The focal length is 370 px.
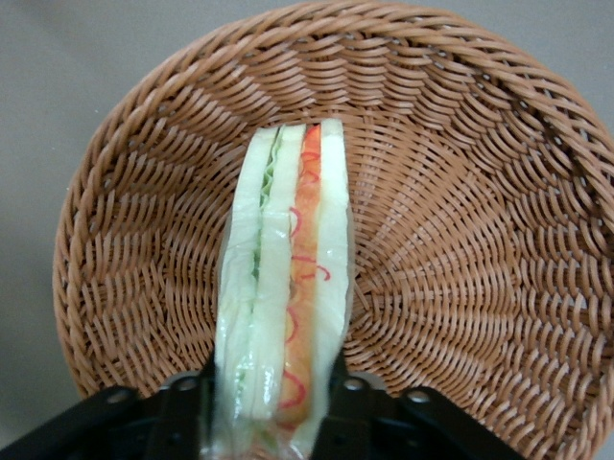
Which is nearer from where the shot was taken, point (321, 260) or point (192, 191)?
point (321, 260)

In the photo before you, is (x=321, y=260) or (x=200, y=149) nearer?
(x=321, y=260)

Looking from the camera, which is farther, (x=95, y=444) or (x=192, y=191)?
(x=192, y=191)

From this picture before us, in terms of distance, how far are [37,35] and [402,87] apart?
8.45 inches

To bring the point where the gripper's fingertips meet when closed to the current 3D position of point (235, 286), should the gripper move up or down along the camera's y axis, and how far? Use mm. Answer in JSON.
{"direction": "up", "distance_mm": 34}

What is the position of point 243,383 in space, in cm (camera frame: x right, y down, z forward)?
(-2.2, 4.9, 12.1)

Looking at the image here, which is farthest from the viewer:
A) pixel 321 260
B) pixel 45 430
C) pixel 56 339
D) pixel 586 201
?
pixel 56 339

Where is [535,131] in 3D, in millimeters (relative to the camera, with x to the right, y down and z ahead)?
(103, -47, 168)

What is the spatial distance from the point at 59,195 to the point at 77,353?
0.340ft

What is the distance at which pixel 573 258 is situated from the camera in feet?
0.614

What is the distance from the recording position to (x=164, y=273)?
0.758 feet

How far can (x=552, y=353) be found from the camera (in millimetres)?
203

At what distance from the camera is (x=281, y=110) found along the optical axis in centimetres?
20.3

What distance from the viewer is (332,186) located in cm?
15.7

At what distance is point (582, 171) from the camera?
0.164 m

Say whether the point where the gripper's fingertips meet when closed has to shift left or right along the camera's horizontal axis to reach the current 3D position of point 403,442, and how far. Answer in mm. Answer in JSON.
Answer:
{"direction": "right", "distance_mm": 38}

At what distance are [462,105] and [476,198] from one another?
0.175ft

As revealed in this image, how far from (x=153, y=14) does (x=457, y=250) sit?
0.221 m

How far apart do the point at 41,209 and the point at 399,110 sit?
0.760ft

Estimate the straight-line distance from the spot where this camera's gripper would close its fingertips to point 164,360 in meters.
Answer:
0.108

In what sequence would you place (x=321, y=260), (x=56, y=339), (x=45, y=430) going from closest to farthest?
(x=45, y=430)
(x=321, y=260)
(x=56, y=339)

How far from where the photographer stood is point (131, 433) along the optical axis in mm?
103

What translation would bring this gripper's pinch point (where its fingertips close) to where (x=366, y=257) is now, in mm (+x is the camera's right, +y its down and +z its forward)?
(45, -39, 54)

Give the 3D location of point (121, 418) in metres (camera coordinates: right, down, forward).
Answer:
(-0.053, 0.051, 0.104)

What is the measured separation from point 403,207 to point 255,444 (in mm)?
142

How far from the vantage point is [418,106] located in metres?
0.192

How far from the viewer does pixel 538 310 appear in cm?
21.2
